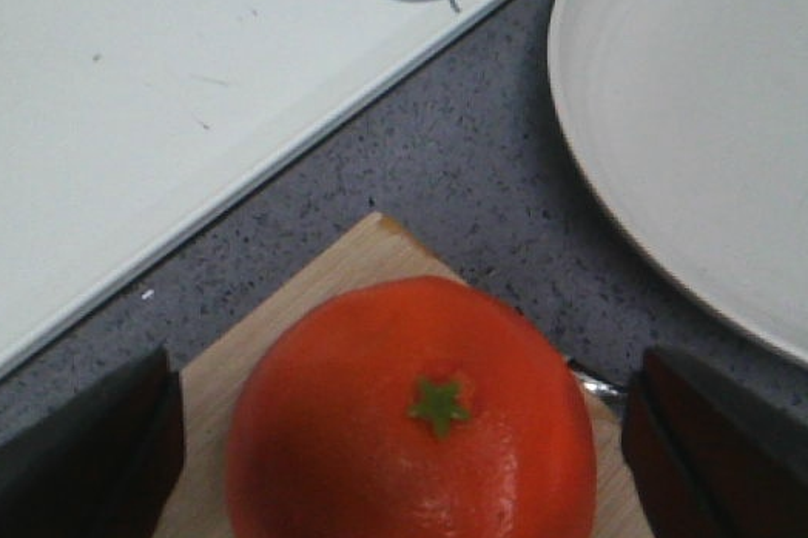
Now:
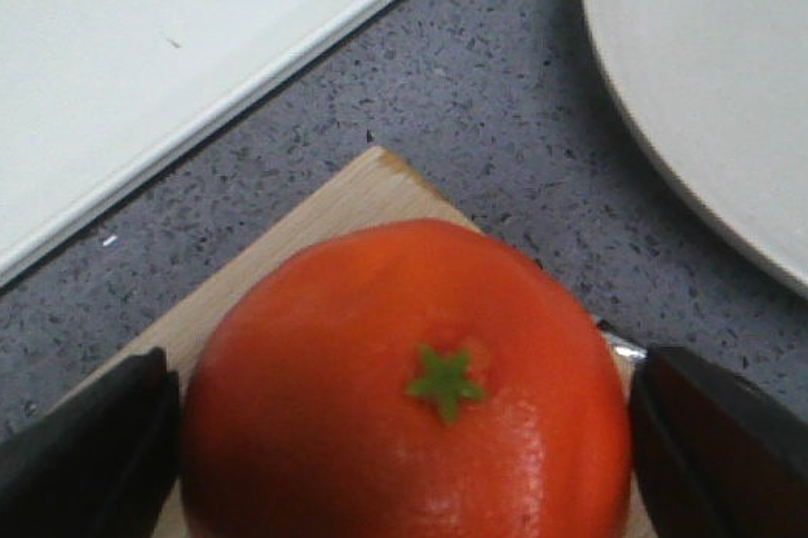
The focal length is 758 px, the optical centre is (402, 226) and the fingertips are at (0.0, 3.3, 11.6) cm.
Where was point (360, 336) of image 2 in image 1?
[371, 370]
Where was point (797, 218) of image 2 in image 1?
[746, 269]
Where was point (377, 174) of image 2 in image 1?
[377, 236]
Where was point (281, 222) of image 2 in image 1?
[295, 277]
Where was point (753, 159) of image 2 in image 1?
[705, 219]
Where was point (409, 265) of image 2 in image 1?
[410, 315]
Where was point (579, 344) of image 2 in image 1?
[550, 378]
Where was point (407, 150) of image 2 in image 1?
[405, 213]
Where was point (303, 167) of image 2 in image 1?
[314, 229]
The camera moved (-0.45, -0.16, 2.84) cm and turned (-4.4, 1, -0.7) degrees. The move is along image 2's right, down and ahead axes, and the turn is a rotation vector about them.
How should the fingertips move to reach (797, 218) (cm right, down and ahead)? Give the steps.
Same point in image 1: (746, 269)
Lens distortion: small
Without the rotation = (746, 269) rotated by (4.4, -1, 0.7) degrees = (729, 215)
Disparity in x = 729 − 797 = -68 px
Pixels from centre = 729 − 402 = 327 px
Depth = (focal length × move right − pixels from centre × move ahead) ÷ disparity = (758 × (-0.45) − 327 × 2.84) ÷ (-68) = (-341.1 − 928.68) ÷ (-68) = -1269.78 ÷ (-68) = 18.7 cm
Right of the camera = (x − centre x) × depth ÷ focal length = (797 − 402) × 18.7 ÷ 758 = 9.7 cm
Down from the camera = (y − centre y) × depth ÷ focal length = (218 − 226) × 18.7 ÷ 758 = -0.2 cm
From the fingertips = (right, down, depth) − fingertips = (9.7, -0.2, 18.7) − (0.0, 3.3, 11.6) = (9.7, -3.5, 7.1) cm
Between the fingers? no
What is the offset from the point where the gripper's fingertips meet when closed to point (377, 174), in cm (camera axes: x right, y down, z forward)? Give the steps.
Same point in image 1: (377, 236)
Lens distortion: small
Without the rotation = (377, 236) rotated by (4.4, -1, 0.7) degrees = (364, 177)
Disparity in x = 364 − 377 = -13 px
Pixels from centre = 364 − 402 = -38 px
Depth = (focal length × move right − pixels from centre × move ahead) ÷ disparity = (758 × (-0.45) − (-38) × 2.84) ÷ (-13) = (-341.1 − (-107.92)) ÷ (-13) = -233.18 ÷ (-13) = 17.9 cm
Right of the camera = (x − centre x) × depth ÷ focal length = (377 − 402) × 17.9 ÷ 758 = -0.6 cm
Down from the camera = (y − centre y) × depth ÷ focal length = (174 − 226) × 17.9 ÷ 758 = -1.2 cm
From the fingertips = (right, down, depth) − fingertips = (-0.6, -1.2, 17.9) − (0.0, 3.3, 11.6) = (-0.6, -4.5, 6.3) cm
Between the fingers? no
